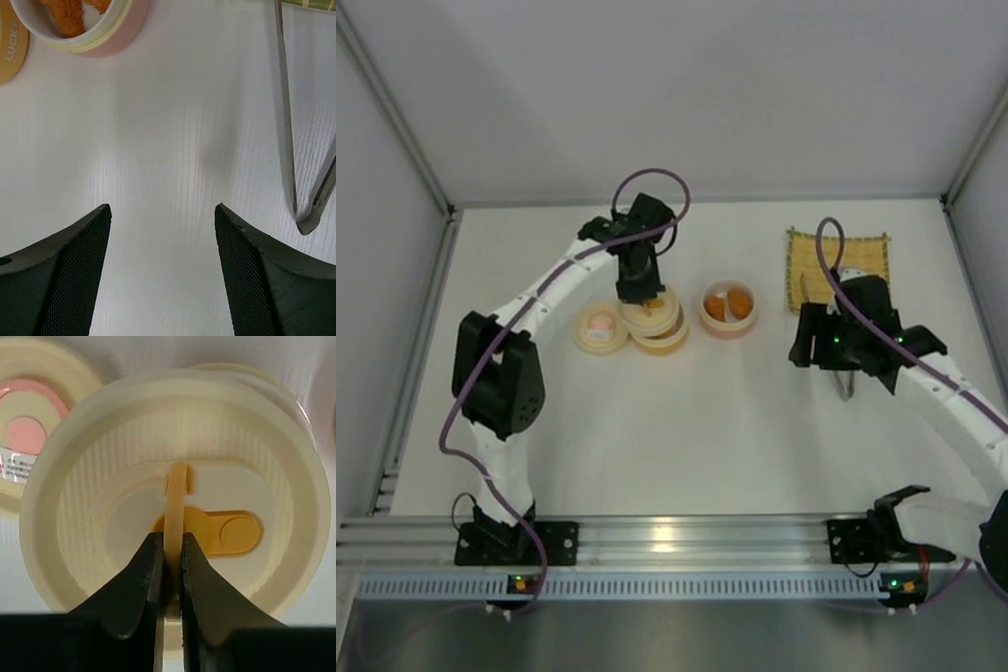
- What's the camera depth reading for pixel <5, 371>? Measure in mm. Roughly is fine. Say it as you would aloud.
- two hundred forty-one millimetres
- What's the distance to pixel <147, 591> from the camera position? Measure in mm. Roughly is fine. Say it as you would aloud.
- ninety-one millimetres
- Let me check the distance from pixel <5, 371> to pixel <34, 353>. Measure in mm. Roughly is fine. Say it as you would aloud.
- twenty-two millimetres
